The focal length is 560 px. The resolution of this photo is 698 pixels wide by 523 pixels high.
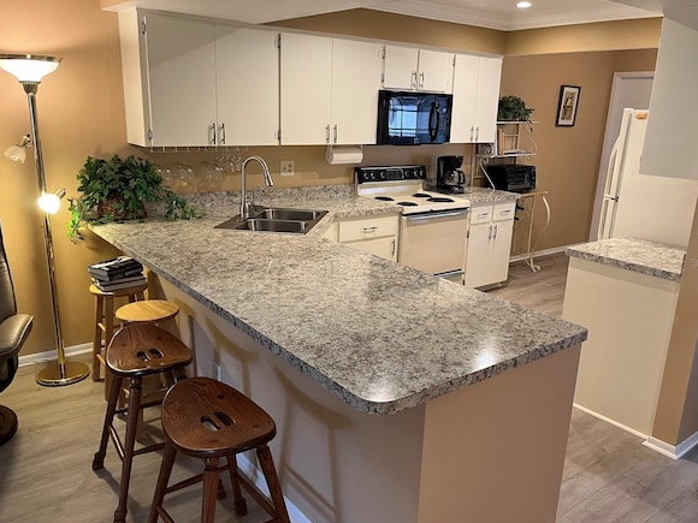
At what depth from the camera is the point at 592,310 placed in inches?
123

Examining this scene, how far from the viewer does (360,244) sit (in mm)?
4097

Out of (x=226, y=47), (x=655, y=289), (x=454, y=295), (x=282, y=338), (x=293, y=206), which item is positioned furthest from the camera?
(x=293, y=206)

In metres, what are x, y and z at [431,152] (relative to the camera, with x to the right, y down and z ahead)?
(0.76, -1.01, 5.12)

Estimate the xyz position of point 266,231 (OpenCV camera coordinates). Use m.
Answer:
(-0.49, -0.18, 3.31)

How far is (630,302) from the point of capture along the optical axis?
9.61ft

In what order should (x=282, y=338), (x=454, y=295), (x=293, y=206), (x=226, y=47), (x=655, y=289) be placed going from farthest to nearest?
1. (x=293, y=206)
2. (x=226, y=47)
3. (x=655, y=289)
4. (x=454, y=295)
5. (x=282, y=338)

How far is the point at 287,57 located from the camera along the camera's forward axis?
371 cm

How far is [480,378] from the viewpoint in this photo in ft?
5.06

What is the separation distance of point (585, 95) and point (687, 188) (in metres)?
3.45

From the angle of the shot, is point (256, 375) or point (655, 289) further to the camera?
point (655, 289)

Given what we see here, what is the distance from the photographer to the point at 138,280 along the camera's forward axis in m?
3.03

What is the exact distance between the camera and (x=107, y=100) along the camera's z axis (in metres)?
3.42

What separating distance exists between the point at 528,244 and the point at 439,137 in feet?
6.72

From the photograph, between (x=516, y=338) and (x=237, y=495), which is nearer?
(x=516, y=338)

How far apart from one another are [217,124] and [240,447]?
243cm

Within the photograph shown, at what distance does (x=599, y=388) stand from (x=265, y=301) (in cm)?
214

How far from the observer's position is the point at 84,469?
2.53 metres

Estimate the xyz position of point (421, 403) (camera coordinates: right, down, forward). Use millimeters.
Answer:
(194, 378, 1478)

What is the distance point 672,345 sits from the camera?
2.73 metres

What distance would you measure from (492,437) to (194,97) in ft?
8.70

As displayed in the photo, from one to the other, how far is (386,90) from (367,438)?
3144 millimetres

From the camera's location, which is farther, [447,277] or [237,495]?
[447,277]
